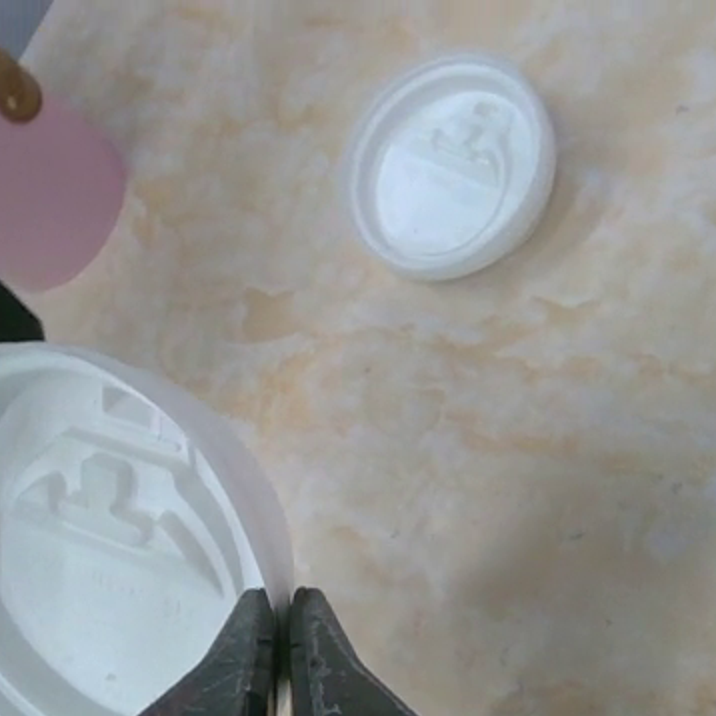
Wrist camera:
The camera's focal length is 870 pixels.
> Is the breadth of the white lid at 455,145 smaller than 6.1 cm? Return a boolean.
False
